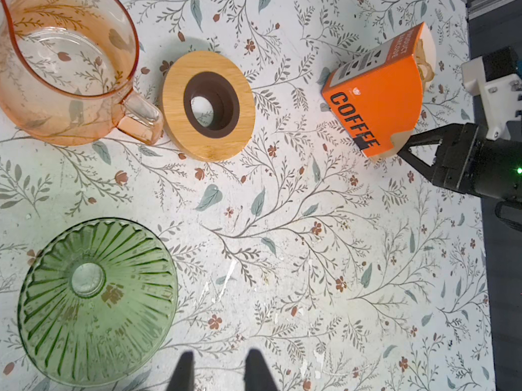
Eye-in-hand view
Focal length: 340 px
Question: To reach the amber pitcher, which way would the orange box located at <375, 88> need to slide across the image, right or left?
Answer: left

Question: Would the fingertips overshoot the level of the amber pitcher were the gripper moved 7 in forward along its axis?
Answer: No.

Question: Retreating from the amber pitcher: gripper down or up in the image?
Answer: down

